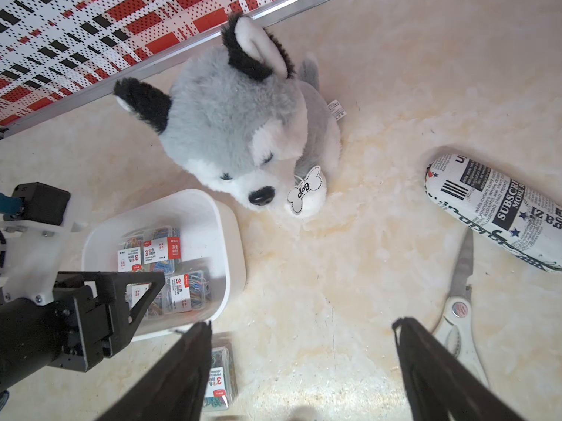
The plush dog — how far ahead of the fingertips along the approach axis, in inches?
Roughly 4.0 in.
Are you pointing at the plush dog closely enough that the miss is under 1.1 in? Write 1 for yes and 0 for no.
0
